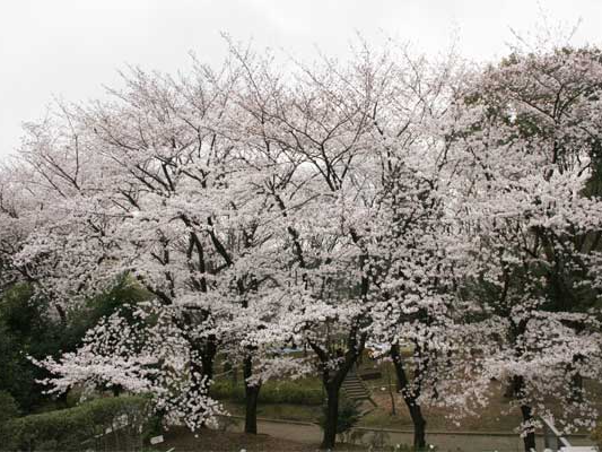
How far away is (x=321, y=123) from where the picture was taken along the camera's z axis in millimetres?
12781

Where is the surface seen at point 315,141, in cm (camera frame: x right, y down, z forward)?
(34, -194, 1260)

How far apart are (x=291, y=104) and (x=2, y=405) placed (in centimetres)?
851

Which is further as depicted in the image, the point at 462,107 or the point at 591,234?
the point at 591,234

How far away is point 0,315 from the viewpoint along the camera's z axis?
44.3 ft

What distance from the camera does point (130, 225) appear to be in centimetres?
1362

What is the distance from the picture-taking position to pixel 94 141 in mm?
15460

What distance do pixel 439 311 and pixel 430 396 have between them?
6.74 feet

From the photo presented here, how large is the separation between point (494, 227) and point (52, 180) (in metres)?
13.0

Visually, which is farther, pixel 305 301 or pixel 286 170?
pixel 286 170

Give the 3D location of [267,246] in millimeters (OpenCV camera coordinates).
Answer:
(-915, 566, 14865)

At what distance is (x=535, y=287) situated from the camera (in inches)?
538

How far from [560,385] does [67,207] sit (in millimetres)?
13102

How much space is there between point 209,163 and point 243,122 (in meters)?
1.47

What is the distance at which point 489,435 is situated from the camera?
16017 millimetres

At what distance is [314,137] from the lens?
13.0 m

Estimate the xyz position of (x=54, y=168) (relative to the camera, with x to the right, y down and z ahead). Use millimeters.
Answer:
(-7374, -1710, 16603)

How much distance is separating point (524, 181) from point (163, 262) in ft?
30.8

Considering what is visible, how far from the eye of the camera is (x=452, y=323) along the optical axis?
41.0ft

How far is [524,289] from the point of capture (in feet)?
44.1
